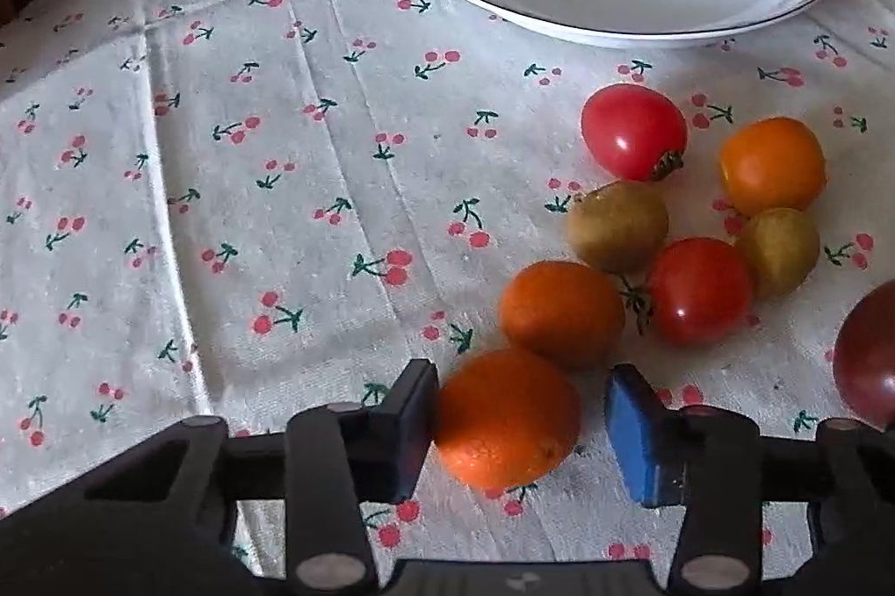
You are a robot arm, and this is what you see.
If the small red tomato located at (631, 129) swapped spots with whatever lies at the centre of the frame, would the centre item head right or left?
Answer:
right
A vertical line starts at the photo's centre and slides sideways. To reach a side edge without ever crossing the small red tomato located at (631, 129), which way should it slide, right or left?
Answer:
left
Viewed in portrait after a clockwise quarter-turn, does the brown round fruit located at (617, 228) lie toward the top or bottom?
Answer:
bottom
